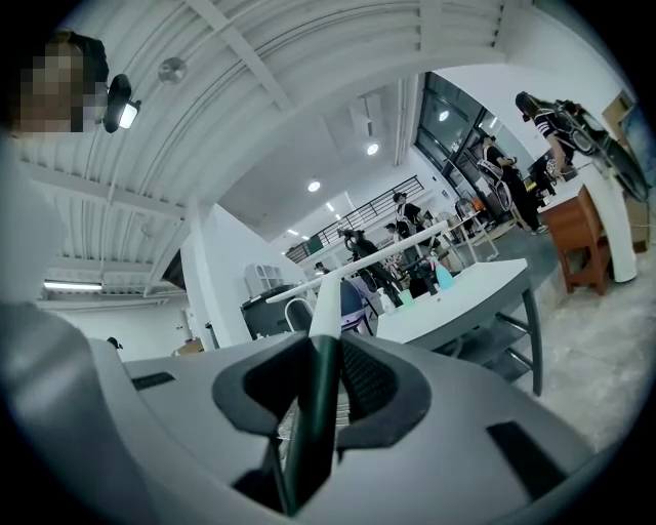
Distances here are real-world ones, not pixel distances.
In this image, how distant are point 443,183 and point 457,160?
114.2 centimetres

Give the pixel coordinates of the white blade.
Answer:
[361, 264]

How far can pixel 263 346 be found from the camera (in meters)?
0.080

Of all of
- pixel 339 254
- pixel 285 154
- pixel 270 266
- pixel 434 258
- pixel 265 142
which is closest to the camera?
pixel 434 258

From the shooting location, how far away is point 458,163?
11.426 feet

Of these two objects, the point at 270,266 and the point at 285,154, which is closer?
the point at 270,266

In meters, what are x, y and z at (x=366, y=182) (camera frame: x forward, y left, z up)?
(6.201, -1.740, 3.345)

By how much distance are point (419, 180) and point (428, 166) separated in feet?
2.590

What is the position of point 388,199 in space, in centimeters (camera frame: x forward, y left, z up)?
(586.7, -257.1, 244.6)

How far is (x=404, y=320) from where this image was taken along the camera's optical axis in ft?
2.180

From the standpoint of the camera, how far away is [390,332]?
624mm

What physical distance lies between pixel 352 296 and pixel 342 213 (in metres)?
5.451

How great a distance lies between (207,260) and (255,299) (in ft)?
2.002

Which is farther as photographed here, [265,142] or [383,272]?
[265,142]

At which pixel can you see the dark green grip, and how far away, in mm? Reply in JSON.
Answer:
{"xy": [315, 401], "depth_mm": 75}

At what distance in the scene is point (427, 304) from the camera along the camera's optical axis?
0.675m

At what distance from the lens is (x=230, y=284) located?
55.30 inches

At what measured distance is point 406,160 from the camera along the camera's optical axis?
5.470 metres

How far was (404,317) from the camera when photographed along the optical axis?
27.17 inches
